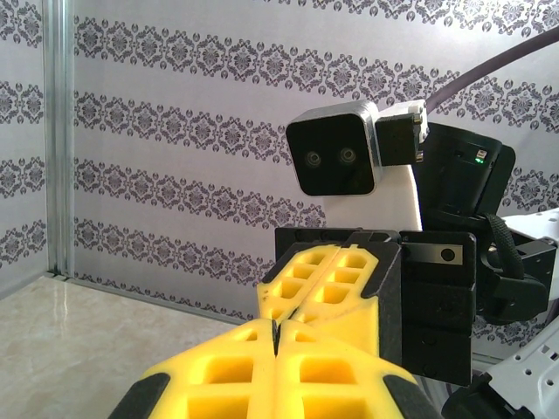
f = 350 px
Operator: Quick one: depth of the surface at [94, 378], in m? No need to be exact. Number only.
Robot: 0.48
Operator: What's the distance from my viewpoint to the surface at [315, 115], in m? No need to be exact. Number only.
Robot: 0.17
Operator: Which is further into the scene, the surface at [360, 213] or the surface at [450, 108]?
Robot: surface at [450, 108]
